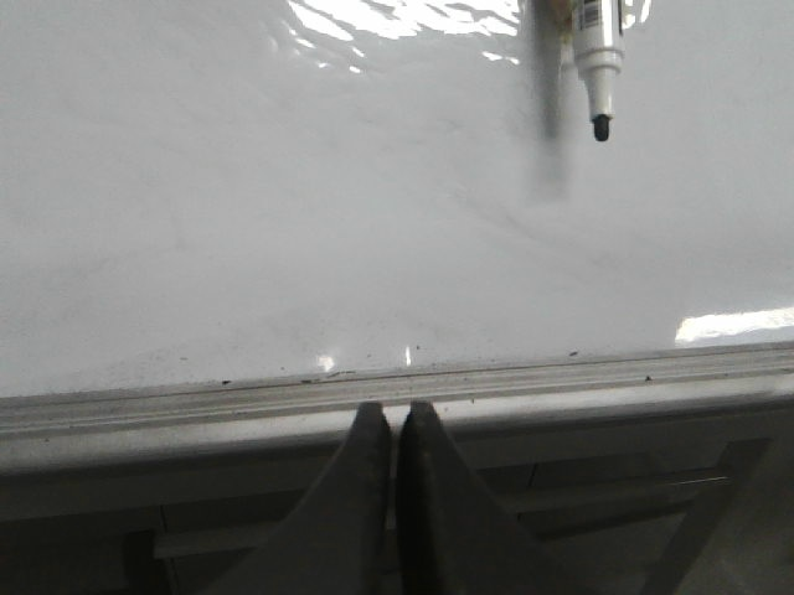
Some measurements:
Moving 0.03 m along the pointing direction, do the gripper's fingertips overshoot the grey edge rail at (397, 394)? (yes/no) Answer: no
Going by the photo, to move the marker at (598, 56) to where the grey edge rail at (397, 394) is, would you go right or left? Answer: left
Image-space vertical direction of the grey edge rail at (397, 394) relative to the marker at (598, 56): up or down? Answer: down
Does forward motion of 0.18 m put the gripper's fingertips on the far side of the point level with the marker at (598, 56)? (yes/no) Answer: yes
